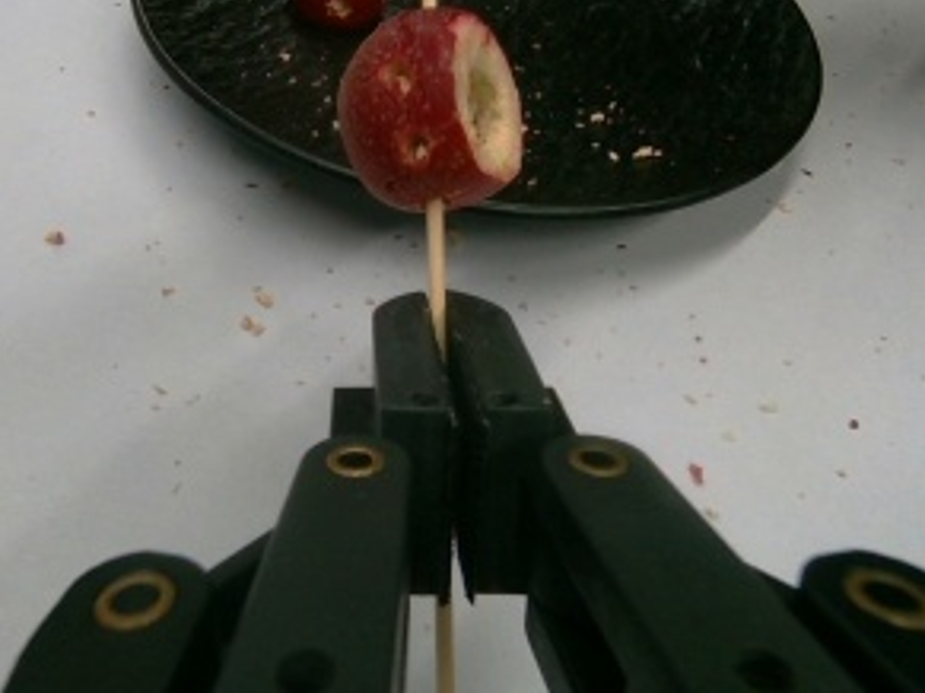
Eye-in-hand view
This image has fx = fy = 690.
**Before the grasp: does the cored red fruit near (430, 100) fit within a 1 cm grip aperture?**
no

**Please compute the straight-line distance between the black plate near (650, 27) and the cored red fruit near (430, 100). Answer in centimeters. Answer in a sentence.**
As the crow flies, the black plate near (650, 27) to the cored red fruit near (430, 100) is 18.2 cm.

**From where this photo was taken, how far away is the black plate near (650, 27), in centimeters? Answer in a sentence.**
The z-distance from the camera to the black plate near (650, 27) is 22.8 cm.

